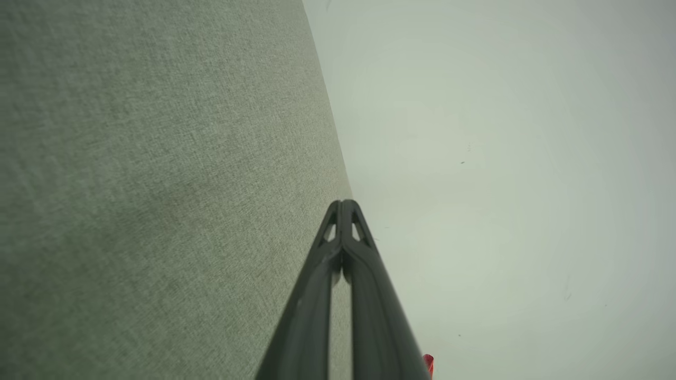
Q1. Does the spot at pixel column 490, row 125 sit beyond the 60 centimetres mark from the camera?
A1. no

